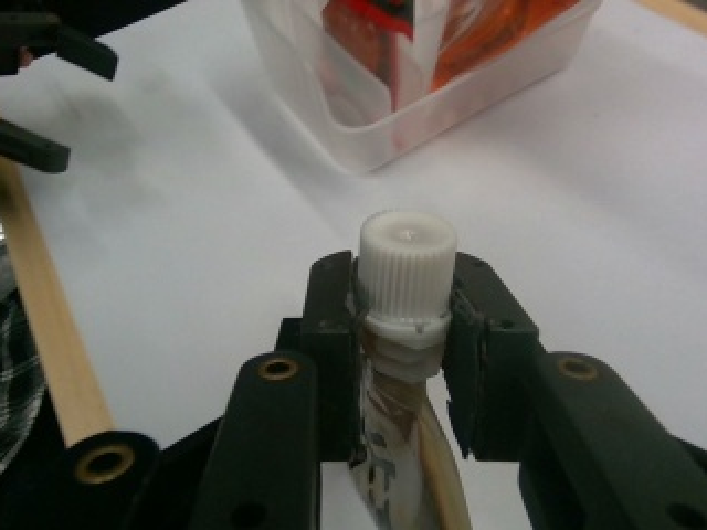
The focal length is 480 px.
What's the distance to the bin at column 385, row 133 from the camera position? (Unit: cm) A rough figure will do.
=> I'd say 30 centimetres.
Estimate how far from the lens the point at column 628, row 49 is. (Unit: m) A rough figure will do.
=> That's 0.37 metres.
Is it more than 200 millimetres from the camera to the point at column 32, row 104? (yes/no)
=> yes
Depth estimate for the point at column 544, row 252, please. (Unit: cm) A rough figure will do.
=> The depth is 29 centimetres.
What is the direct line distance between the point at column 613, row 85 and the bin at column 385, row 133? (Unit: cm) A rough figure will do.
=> About 19 centimetres, straight-line.
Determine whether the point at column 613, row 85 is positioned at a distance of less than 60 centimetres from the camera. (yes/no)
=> yes
